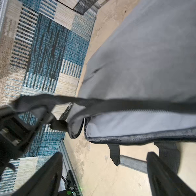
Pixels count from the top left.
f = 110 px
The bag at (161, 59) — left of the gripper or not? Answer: No
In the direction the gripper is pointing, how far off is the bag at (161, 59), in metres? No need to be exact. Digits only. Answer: 0.13
